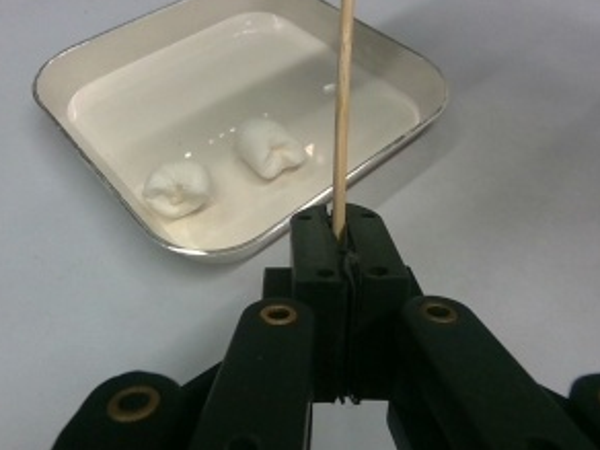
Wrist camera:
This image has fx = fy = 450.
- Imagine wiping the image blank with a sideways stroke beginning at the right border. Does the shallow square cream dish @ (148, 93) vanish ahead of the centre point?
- No.
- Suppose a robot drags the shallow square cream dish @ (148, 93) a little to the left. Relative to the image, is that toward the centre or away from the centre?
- Away from the centre.
